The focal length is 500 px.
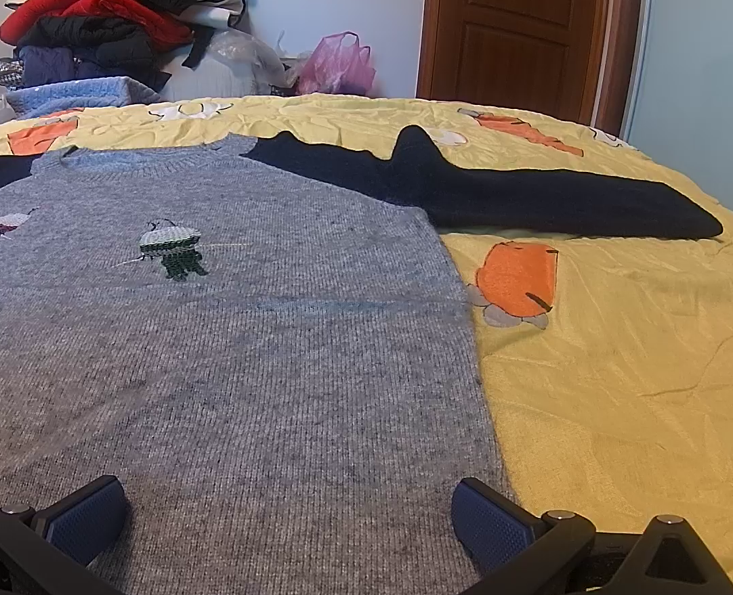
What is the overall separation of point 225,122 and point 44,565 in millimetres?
522

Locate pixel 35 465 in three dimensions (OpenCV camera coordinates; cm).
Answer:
(-10.3, 5.1, 12.7)

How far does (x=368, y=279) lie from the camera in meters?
0.25

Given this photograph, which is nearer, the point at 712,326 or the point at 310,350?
the point at 310,350

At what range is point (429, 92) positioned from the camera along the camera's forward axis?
2.23 m

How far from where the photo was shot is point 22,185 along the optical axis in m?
0.34

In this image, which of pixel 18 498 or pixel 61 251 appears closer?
pixel 18 498

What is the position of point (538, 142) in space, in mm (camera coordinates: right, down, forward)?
(218, -197, 588)

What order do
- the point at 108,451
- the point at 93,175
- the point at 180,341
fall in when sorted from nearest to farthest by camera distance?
the point at 108,451
the point at 180,341
the point at 93,175

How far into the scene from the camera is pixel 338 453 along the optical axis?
0.512 feet

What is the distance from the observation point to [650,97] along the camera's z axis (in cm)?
110.5

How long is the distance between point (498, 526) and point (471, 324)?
0.12 metres

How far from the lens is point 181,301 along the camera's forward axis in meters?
0.21

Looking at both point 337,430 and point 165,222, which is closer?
point 337,430

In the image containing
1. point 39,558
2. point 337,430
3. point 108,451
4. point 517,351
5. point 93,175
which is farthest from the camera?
point 93,175

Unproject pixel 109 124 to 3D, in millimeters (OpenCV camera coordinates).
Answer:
(-295, -217, 523)

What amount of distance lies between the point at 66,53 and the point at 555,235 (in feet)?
5.39

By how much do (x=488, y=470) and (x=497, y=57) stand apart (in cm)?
243.7

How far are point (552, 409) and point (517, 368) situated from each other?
2.6 centimetres

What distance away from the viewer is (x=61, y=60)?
51.08 inches

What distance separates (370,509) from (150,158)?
1.212ft

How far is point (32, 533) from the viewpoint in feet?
0.21

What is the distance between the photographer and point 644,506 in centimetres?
15.2
